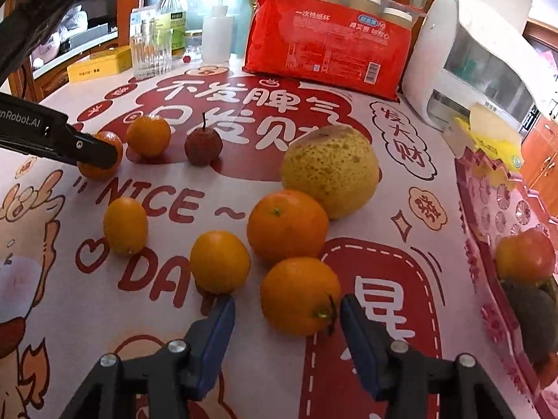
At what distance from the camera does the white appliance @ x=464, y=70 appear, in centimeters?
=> 25.5 centimeters
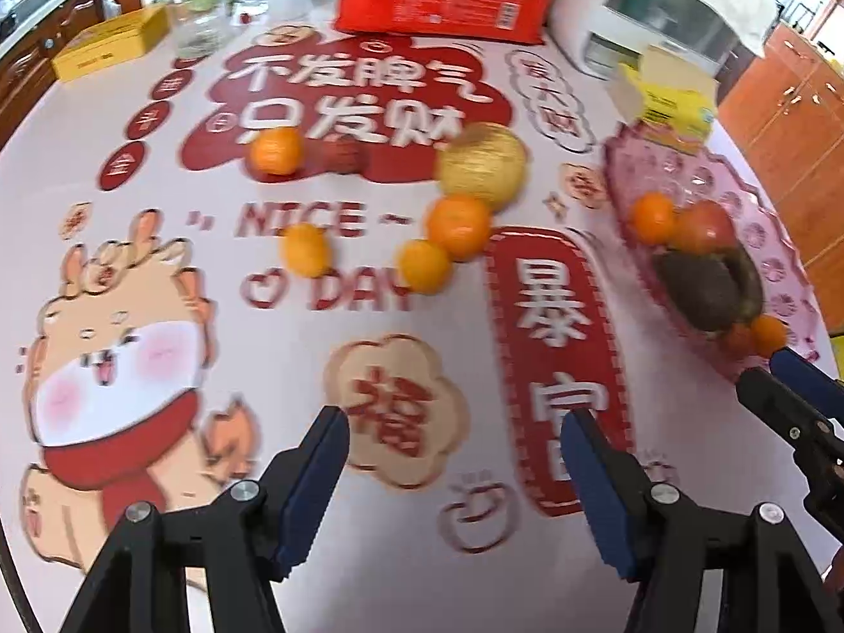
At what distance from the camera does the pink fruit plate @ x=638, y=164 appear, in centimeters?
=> 31.3 centimeters
